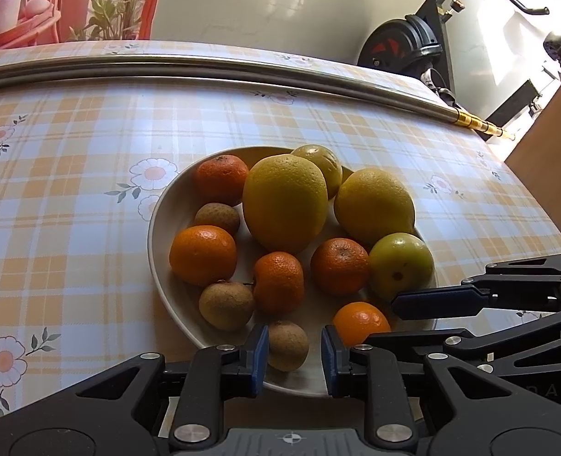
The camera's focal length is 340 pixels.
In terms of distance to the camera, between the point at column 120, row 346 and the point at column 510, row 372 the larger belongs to the point at column 120, row 346.
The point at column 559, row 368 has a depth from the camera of 7.7 centimeters.
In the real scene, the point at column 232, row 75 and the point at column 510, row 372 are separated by 40.0 centimeters, point to point.
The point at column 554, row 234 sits 41.1 centimeters from the camera.
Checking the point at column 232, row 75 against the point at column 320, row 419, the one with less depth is the point at column 320, row 419.
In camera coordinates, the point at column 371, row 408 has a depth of 6.6 centimeters.
